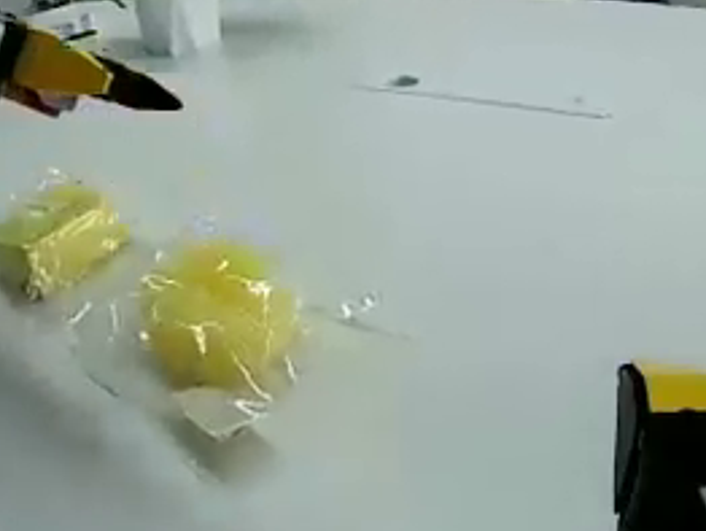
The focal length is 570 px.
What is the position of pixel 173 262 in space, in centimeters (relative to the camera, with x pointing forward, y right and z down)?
(31.8, -10.2, 0.1)

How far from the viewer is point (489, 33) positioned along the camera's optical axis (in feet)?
2.787

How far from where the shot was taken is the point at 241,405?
27.4cm

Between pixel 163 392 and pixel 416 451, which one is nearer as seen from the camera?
pixel 416 451

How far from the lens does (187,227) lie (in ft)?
1.398

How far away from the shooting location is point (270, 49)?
872 mm

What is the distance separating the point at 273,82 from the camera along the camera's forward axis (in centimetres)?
72.8

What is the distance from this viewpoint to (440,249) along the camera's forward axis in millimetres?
383

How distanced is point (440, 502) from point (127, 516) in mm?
131

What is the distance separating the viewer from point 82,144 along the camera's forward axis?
59.1cm

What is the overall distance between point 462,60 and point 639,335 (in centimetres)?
55.2

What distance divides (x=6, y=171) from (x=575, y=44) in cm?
79.4

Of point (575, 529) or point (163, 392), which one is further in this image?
point (163, 392)

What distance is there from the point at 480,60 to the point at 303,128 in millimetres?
304

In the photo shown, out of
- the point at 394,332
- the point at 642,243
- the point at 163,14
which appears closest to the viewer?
the point at 394,332

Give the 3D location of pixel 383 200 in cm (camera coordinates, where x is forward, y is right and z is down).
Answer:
(44.2, 2.4, -5.0)

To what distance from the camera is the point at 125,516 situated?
220 mm

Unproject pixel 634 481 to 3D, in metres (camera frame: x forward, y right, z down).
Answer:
(0.086, 0.049, 0.040)

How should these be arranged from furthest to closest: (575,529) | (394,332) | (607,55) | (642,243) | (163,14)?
(163,14), (607,55), (642,243), (394,332), (575,529)

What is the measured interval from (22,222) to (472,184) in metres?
0.350

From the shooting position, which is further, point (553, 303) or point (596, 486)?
point (553, 303)

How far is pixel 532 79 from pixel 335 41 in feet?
1.229

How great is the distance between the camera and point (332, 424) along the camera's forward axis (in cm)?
26.6
